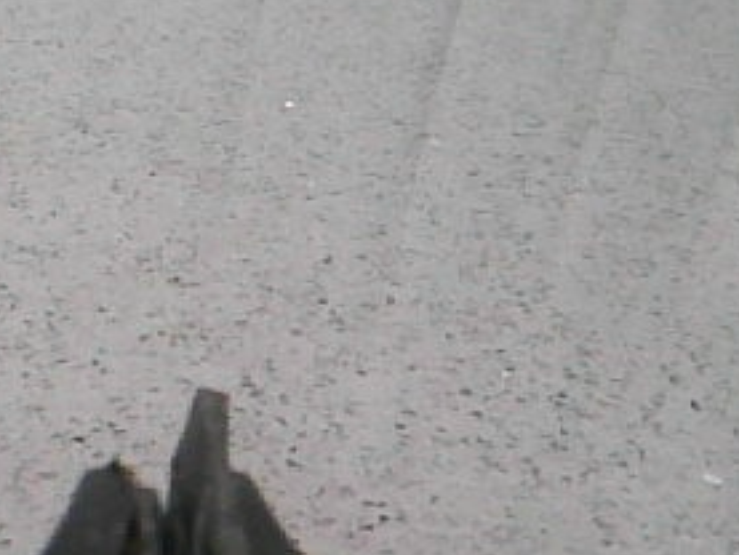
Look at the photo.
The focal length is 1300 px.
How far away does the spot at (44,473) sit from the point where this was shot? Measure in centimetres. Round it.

22 cm or so.

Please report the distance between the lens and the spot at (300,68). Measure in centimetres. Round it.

Its depth is about 43 cm.

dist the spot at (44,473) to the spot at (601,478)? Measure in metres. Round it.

My estimate is 0.11 m.

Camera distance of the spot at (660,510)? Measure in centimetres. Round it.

That's 25 cm.

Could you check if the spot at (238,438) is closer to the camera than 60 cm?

Yes

